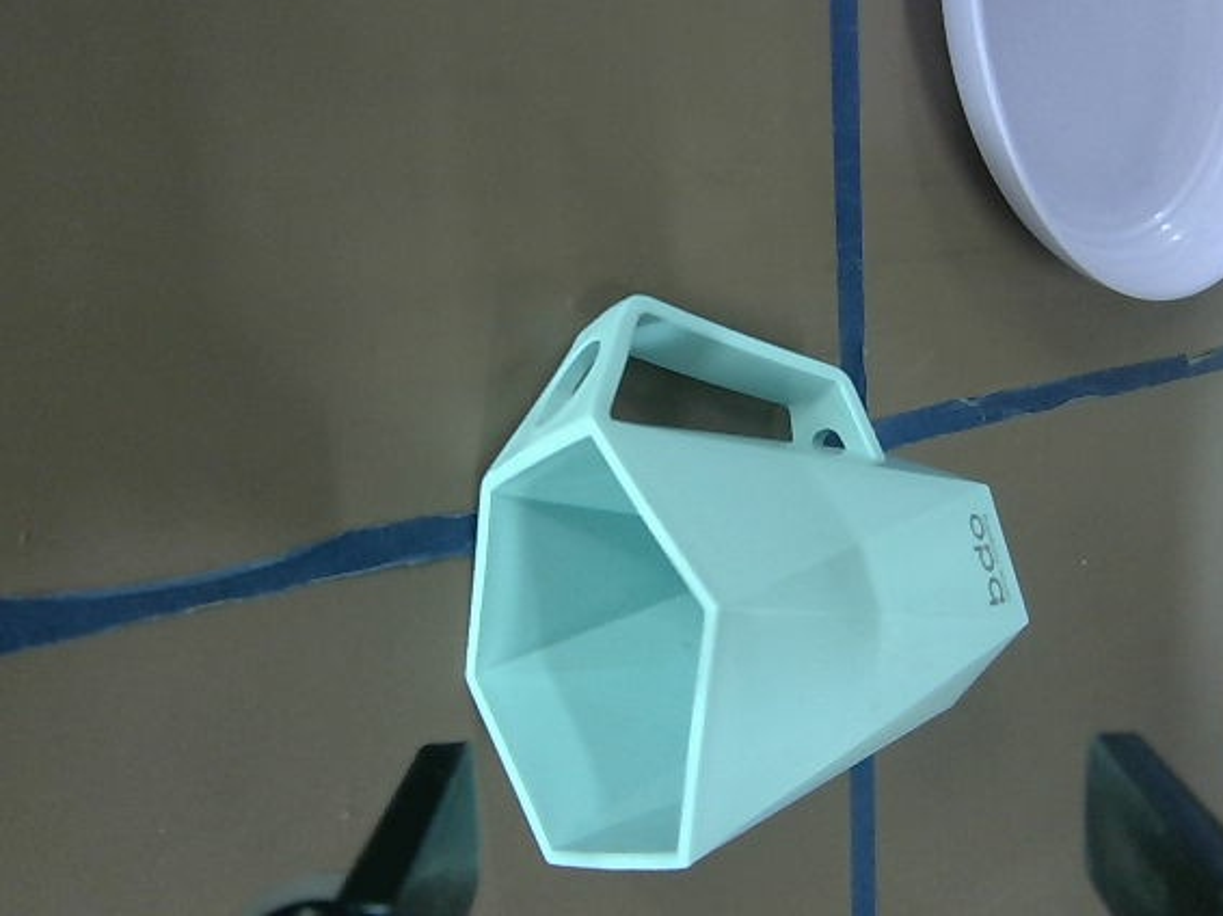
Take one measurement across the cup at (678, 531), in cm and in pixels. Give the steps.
Physical span ≈ 10.2 cm
Opposite edges: (568, 351), (830, 778)
Span in the image = √((830 − 568)² + (778 − 351)²) = 501 px
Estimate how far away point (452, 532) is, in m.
0.213
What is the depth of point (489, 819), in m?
0.225
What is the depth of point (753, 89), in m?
0.248
